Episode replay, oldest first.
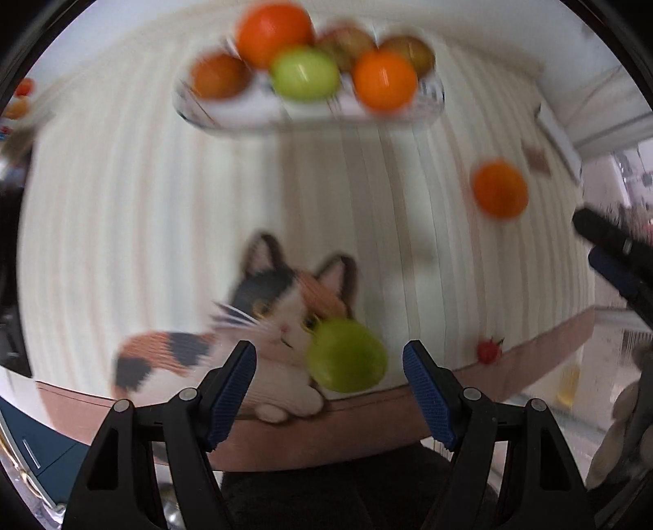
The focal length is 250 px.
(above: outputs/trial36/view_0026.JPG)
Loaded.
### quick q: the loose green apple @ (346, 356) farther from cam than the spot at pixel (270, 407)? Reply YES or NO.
NO

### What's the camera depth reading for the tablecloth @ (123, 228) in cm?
18.3 centimetres

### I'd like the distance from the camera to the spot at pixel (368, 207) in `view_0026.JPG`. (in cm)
21.3 centimetres

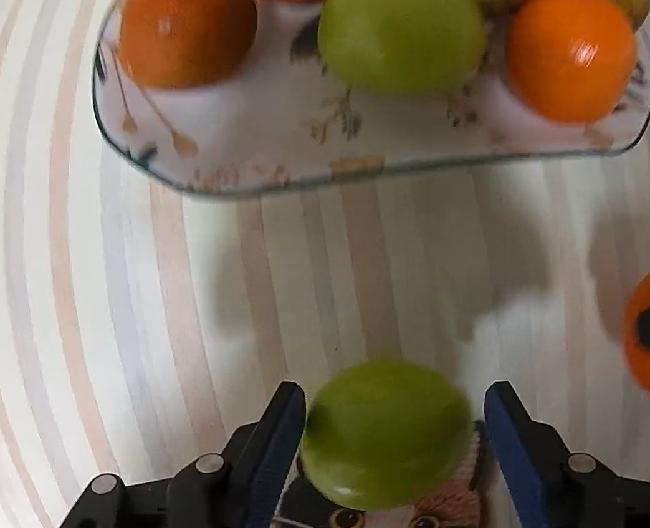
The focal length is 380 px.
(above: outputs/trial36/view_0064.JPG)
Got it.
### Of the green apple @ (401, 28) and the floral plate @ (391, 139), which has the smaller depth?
the green apple

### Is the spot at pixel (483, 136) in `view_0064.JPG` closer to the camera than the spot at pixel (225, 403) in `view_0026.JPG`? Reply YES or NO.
NO

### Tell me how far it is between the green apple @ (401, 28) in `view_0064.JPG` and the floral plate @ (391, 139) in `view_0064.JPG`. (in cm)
4.8 centimetres

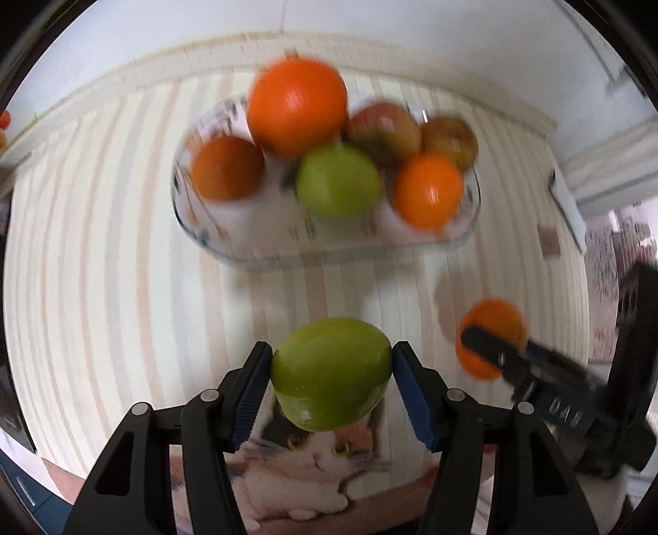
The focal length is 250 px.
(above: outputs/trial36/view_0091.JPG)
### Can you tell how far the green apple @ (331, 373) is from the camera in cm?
9.5 centimetres

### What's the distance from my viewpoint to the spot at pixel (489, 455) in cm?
17.1 centimetres

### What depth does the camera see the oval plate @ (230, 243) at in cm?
18.5 centimetres

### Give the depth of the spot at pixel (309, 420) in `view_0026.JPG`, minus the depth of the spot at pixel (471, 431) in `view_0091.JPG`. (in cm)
14.9 centimetres

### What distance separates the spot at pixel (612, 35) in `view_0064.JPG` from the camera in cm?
9.5 centimetres

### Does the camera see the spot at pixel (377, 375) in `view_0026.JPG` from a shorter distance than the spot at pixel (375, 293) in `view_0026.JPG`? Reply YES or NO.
YES

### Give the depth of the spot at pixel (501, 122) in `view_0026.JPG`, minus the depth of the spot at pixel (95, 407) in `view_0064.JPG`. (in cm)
9.0 centimetres

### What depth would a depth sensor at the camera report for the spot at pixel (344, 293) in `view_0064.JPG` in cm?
15.5 centimetres

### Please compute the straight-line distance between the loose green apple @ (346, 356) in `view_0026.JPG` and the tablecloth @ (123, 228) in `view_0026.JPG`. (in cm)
23.9 centimetres

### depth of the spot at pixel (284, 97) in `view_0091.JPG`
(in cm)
14.2 centimetres

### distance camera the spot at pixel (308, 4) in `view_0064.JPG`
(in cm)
15.0 centimetres

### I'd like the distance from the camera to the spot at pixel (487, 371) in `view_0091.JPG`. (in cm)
14.4 centimetres

